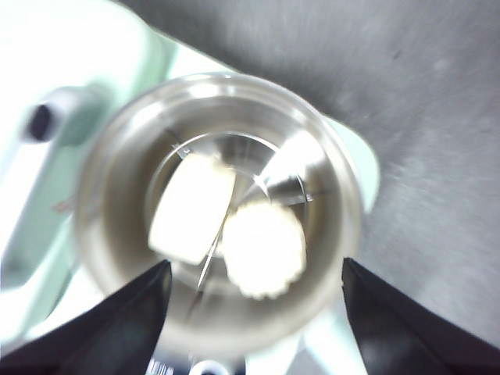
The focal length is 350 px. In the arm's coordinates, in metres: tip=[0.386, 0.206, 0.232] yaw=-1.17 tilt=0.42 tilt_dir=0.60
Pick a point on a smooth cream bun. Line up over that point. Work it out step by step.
Smooth cream bun: at (192, 206)
Spot straight below the gripper: (268, 243)
Gap right in the picture ≈ -0.043 m
Gap up in the picture ≈ 0.021 m
Picture right, in the arm's axes = (cos(yaw), sin(yaw)) = (cos(-1.17), sin(-1.17)) = (0.390, -0.921)
Picture up, in the arm's axes = (-sin(yaw), cos(yaw)) = (0.921, 0.390)
Move = gap right × picture right + gap up × picture up = -0.043 × (0.390, -0.921) + 0.021 × (0.921, 0.390) = (0.003, 0.048) m
Target = tip + move = (0.386, 0.206) + (0.003, 0.048) = (0.389, 0.254) m
Length of the move = √(0.003² + 0.048²) = 0.048 m
Lined up already (within 0.02 m)? 0.048 ≥ 0.02, so no
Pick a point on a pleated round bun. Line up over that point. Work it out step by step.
Pleated round bun: at (265, 248)
Spot straight below the gripper: (268, 243)
Gap right in the picture ≈ -0.002 m
Gap up in the picture ≈ -0.003 m
Picture right, in the arm's axes = (cos(yaw), sin(yaw)) = (cos(-1.17), sin(-1.17)) = (0.390, -0.921)
Picture up, in the arm's axes = (-sin(yaw), cos(yaw)) = (0.921, 0.390)
Move = gap right × picture right + gap up × picture up = -0.002 × (0.390, -0.921) + (-0.003) × (0.921, 0.390) = (-0.004, 0.001) m
Target = tip + move = (0.386, 0.206) + (-0.004, 0.001) = (0.382, 0.207) m
Length of the move = √((-0.004)² + 0.001²) = 0.004 m
Lined up already (within 0.02 m)? 0.004 < 0.02, so yes
